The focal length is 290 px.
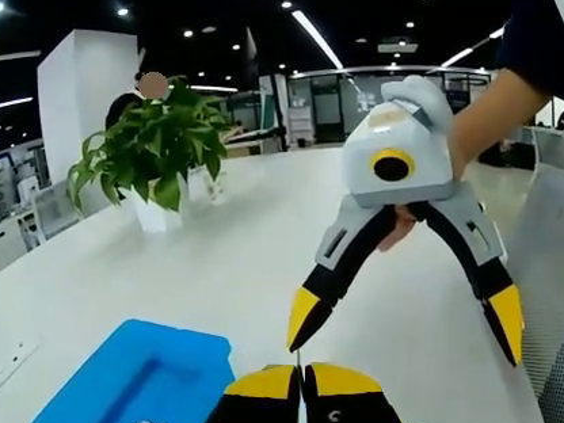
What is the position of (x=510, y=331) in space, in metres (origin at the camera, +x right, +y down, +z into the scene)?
(0.132, 0.067, 0.115)

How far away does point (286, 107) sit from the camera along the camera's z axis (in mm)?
5758

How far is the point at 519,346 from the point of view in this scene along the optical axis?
10.8 cm

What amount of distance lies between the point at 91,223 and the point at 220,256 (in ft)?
2.313

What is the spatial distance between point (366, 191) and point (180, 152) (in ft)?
1.493

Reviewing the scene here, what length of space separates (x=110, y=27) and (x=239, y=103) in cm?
336.0

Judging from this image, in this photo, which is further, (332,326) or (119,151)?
(119,151)

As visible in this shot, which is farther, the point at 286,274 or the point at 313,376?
the point at 286,274

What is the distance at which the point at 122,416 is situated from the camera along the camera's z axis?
173mm

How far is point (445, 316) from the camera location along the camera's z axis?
0.809ft

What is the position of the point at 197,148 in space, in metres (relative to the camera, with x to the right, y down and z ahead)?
(-0.170, -0.128, 0.550)

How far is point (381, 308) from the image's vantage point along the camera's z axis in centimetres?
28.4

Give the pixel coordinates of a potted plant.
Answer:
[152, 153]

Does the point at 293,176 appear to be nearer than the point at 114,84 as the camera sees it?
Yes

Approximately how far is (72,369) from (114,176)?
0.375m

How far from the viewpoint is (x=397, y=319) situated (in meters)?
0.262

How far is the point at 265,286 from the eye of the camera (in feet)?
1.187

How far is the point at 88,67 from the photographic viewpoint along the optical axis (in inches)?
92.57
